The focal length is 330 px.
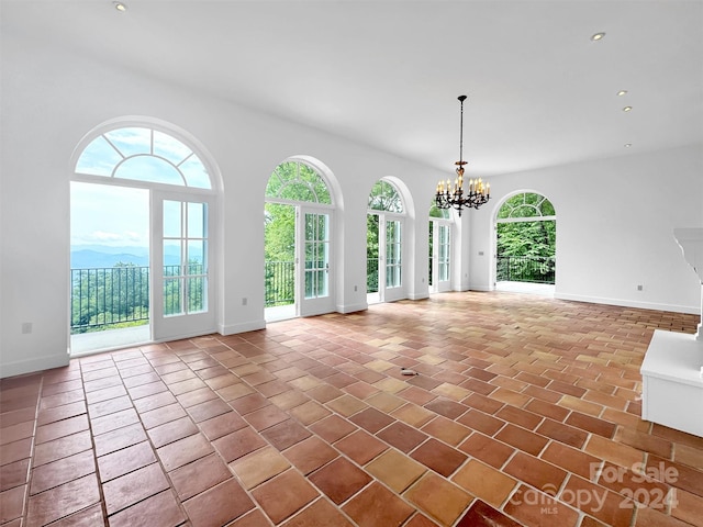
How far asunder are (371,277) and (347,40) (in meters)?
5.36

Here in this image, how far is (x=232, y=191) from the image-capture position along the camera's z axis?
4363 mm

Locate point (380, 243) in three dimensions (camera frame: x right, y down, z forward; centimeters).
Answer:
(60, -42, 686)

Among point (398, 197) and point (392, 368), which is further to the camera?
point (398, 197)

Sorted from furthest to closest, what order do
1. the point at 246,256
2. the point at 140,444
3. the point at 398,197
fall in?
1. the point at 398,197
2. the point at 246,256
3. the point at 140,444

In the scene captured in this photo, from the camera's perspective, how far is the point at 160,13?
2.69m

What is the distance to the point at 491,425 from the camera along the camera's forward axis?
2.17 metres

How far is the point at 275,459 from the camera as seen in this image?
6.00 ft

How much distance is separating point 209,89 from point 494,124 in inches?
157

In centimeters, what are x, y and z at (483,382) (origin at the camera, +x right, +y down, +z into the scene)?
(114, 103, 285)

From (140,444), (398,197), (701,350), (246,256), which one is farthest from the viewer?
(398,197)

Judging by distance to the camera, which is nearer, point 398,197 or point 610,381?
point 610,381

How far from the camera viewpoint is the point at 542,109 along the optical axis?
14.5 ft

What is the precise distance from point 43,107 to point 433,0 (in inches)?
142

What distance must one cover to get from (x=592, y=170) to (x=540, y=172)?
1.02 meters

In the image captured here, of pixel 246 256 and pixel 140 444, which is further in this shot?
pixel 246 256

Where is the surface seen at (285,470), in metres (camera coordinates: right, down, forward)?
(-0.35, 1.09, 1.74)

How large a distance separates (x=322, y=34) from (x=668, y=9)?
8.90ft

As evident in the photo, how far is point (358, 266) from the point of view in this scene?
6043 mm

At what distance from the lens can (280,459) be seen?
1830 millimetres

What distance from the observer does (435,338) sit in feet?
13.8

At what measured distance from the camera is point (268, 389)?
2.72 m

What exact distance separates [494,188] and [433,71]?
5778mm
